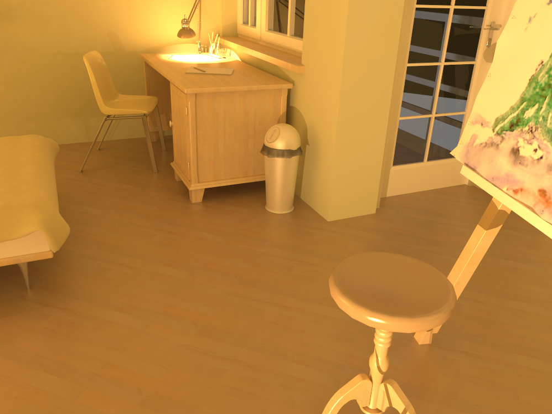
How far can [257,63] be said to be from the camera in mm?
3553

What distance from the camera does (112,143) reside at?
412cm

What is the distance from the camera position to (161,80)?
157 inches

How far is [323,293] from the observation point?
2.26 m

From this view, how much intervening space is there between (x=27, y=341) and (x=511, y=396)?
1795 mm

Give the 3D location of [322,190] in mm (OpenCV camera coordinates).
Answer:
(278, -98, 2936)

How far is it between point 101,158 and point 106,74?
63 centimetres

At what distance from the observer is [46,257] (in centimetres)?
211

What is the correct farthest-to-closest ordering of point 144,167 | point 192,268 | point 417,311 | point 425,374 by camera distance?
point 144,167 > point 192,268 > point 425,374 > point 417,311

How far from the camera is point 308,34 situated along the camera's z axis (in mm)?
2823

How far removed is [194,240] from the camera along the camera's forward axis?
8.71 feet

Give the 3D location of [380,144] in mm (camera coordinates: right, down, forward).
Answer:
(611, -363, 2860)

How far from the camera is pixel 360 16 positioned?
8.13 ft

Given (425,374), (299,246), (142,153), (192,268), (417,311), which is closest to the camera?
(417,311)

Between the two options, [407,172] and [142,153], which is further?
[142,153]

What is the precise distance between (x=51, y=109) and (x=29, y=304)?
7.47ft

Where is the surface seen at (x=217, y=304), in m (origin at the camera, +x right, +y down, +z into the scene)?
(-0.26, 0.42, 2.15)

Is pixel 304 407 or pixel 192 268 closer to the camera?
pixel 304 407

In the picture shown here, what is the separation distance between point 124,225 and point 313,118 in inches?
49.4

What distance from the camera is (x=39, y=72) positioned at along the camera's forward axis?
12.3 feet

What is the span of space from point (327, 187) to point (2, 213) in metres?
1.67

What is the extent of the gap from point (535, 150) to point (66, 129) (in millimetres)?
3600

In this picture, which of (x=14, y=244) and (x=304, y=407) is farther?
(x=14, y=244)
